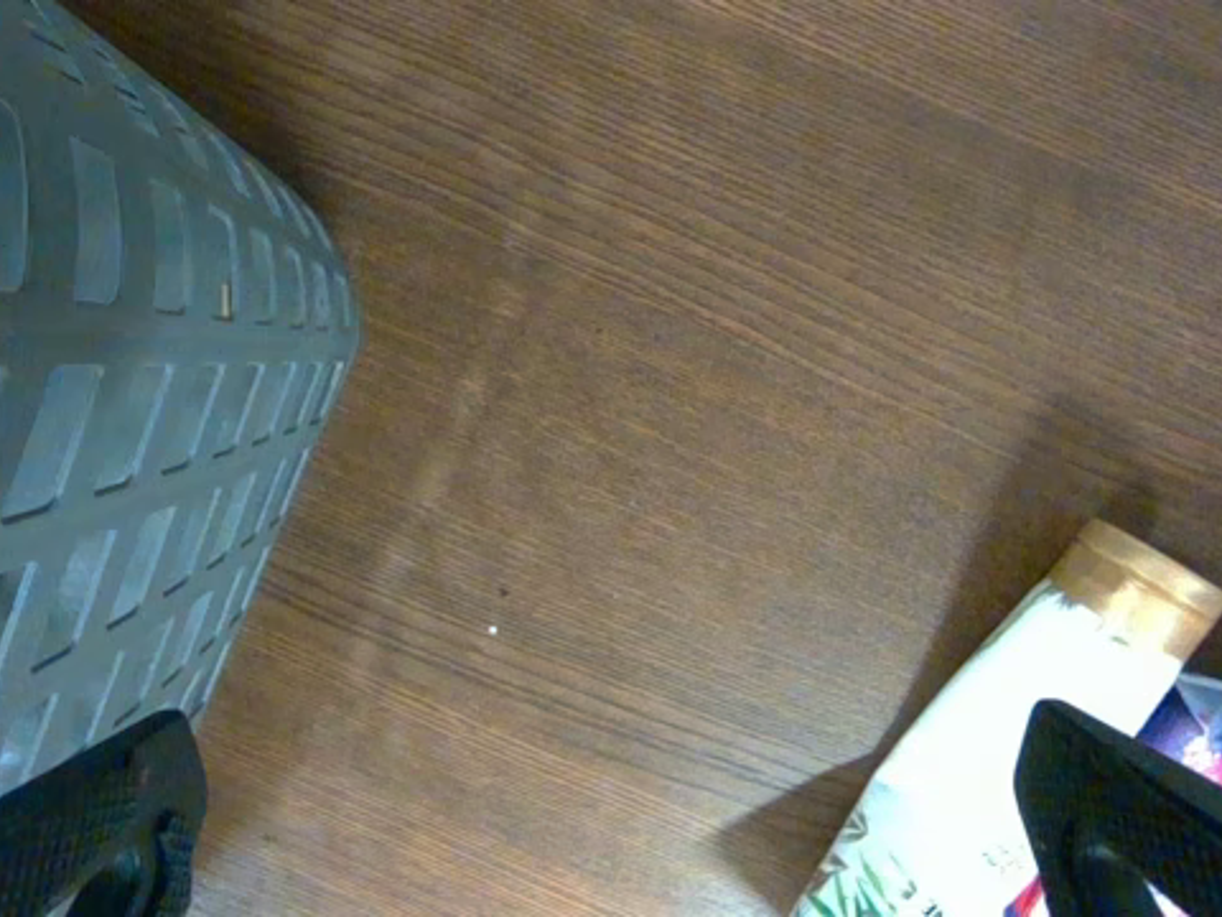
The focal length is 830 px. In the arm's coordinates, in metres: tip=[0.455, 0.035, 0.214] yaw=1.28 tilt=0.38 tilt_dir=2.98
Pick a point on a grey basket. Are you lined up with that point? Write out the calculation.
Grey basket: pixel (80, 322)
Where the gripper would land: (644, 503)
Error right in the image ≈ -0.082 m
Error up in the image ≈ 0.052 m
Image right, in the arm's axes = (cos(yaw), sin(yaw)) = (cos(1.28), sin(1.28)) = (0.287, 0.958)
Image up, in the arm's axes = (-sin(yaw), cos(yaw)) = (-0.958, 0.287)
Move = error right · image right + error up · image up = -0.082 · (0.287, 0.958) + 0.052 · (-0.958, 0.287) = (-0.073, -0.064) m
Target = tip + move = (0.455, 0.035) + (-0.073, -0.064) = (0.382, -0.029) m
Distance to move = √((-0.073)² + (-0.064)²) = 0.097 m
Lined up (within 0.02 m)? 0.097 ≥ 0.02, so no
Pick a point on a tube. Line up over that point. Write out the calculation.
Tube: pixel (1103, 632)
Where the gripper would land: (644, 503)
Error right in the image ≈ 0.151 m
Error up in the image ≈ -0.035 m
Image right, in the arm's axes = (cos(yaw), sin(yaw)) = (cos(1.28), sin(1.28)) = (0.287, 0.958)
Image up, in the arm's axes = (-sin(yaw), cos(yaw)) = (-0.958, 0.287)
Move = error right · image right + error up · image up = 0.151 · (0.287, 0.958) + (-0.035) · (-0.958, 0.287) = (0.077, 0.135) m
Target = tip + move = (0.455, 0.035) + (0.077, 0.135) = (0.532, 0.170) m
Distance to move = √(0.077² + 0.135²) = 0.155 m
Lined up before moving (within 0.02 m)? 0.155 ≥ 0.02, so no
